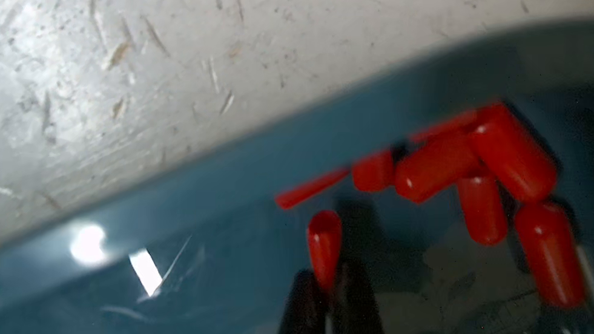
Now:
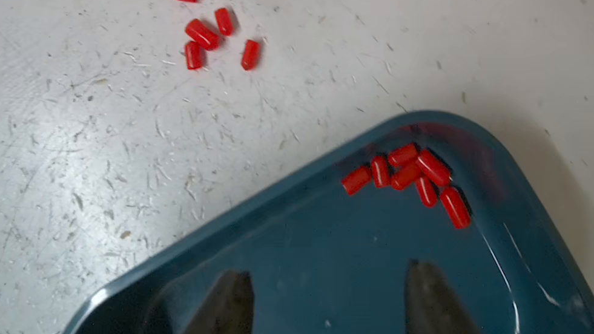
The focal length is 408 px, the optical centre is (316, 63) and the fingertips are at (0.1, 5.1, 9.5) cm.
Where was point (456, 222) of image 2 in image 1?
[549, 293]
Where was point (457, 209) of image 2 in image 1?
[557, 260]
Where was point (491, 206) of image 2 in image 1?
out of view
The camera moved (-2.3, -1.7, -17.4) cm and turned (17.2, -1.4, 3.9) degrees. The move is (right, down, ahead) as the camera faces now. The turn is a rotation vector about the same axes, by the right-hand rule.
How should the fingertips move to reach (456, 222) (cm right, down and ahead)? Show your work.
In image 1: (549, 293)
Lens distortion: small
Without the rotation = (549, 293) rotated by (-17.2, 1.4, -3.9) degrees = (650, 477)
Disparity in y = 477 - 222 = 255 px
Pixels from centre = 477 - 63 = 414 px
Depth = (focal length · move down - pixels from centre · move ahead) / disparity = (408 · (-1.7) - 414 · (-17.4)) / 255 = (-693.6 - (-7203.6)) / 255 = 6510 / 255 = 25.5 cm
Right of the camera ≈ 8.7 cm
Down from the camera ≈ 9.3 cm
From the fingertips = (right, down, depth) - fingertips = (8.7, 9.3, 25.5) - (0.1, 5.1, 9.5) = (8.6, 4.2, 16.0) cm
Is that point where the fingertips would close? no
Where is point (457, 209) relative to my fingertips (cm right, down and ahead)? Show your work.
In image 1: (557, 260)
Lens distortion: small
Without the rotation = (557, 260) rotated by (-17.2, 1.4, -3.9) degrees = (648, 425)
Disparity in y = 425 - 209 = 216 px
Pixels from centre = 425 - 63 = 362 px
Depth = (focal length · move down - pixels from centre · move ahead) / disparity = (408 · (-1.7) - 362 · (-17.4)) / 216 = (-693.6 - (-6298.8)) / 216 = 5605.2 / 216 = 25.9 cm
Right of the camera ≈ 9.0 cm
Down from the camera ≈ 8.7 cm
From the fingertips = (right, down, depth) - fingertips = (9.0, 8.7, 25.9) - (0.1, 5.1, 9.5) = (8.9, 3.6, 16.4) cm
Is that point where the fingertips would close? no
